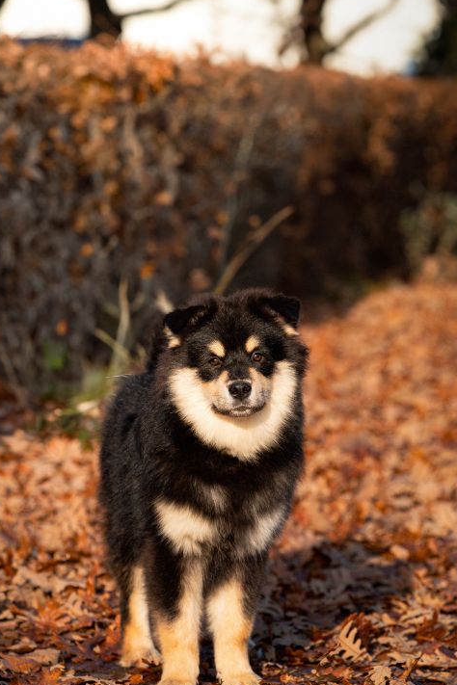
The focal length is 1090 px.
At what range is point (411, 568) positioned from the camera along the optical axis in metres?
6.82

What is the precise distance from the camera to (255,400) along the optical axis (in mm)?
4646

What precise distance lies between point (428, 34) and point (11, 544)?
29397 millimetres

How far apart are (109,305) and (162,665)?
18.4 feet

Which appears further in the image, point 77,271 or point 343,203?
point 343,203

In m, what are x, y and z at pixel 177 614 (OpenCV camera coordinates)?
(-0.22, 1.19, 4.74)

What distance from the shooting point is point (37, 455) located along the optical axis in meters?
8.48

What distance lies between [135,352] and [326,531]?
3.60 m

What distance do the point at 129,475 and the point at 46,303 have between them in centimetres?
503

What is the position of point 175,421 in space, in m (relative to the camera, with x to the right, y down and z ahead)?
(-0.23, 0.35, 4.83)

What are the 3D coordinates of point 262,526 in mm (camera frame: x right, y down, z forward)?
(154, 826, 4856)

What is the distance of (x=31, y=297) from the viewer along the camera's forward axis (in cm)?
983

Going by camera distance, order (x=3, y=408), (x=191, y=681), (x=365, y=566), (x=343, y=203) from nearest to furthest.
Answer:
(x=191, y=681)
(x=365, y=566)
(x=3, y=408)
(x=343, y=203)

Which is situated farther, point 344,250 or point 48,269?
point 344,250

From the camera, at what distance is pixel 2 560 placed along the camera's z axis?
6.48 metres

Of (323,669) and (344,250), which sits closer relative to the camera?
(323,669)

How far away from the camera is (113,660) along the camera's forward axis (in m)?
5.37

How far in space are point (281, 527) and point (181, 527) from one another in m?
0.55

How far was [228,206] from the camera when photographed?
11994 millimetres

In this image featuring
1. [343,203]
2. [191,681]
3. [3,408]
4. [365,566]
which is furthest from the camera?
[343,203]

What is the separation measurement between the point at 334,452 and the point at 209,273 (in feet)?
12.0

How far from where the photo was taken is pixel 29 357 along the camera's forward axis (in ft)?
32.0

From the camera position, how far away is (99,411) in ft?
29.2
